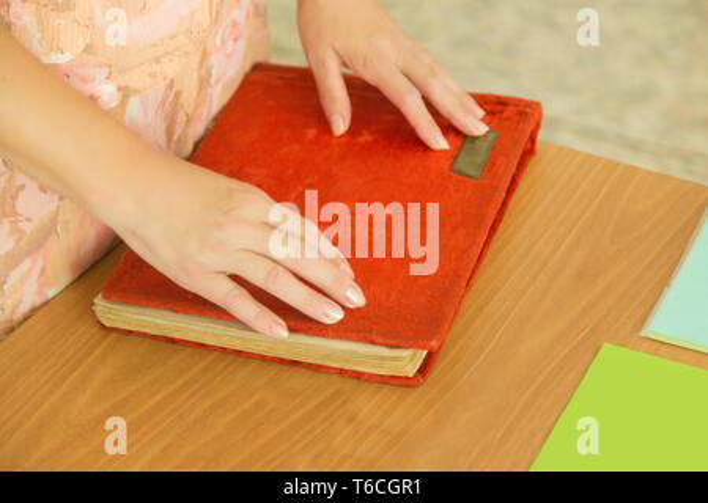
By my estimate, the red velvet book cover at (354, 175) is 0.95m from the camera.
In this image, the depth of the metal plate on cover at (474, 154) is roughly 0.96m.
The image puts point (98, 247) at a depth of 0.97m.
